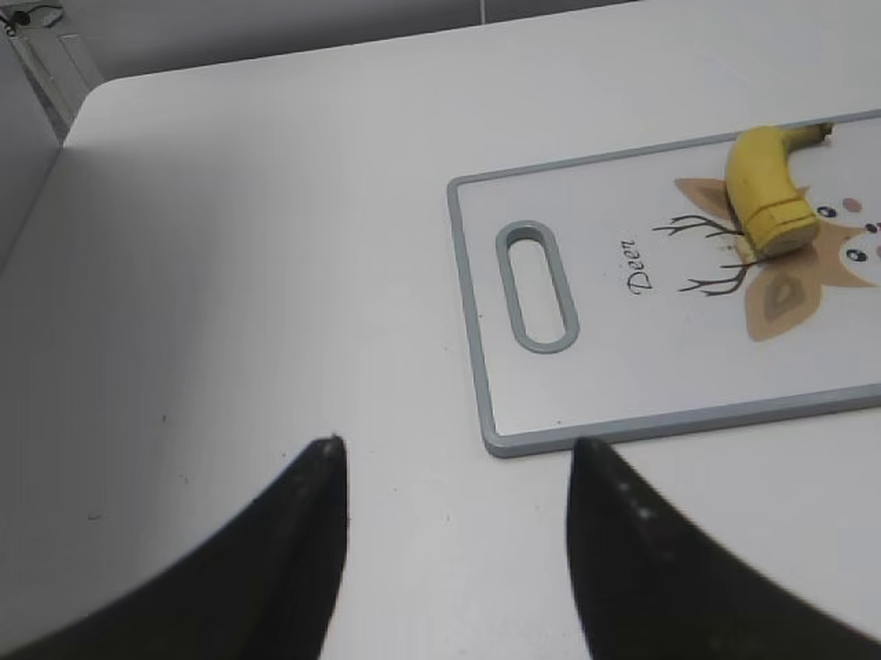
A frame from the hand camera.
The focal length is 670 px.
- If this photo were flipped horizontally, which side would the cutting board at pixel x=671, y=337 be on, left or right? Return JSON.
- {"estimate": "left"}
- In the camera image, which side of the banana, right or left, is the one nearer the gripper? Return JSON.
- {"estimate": "left"}
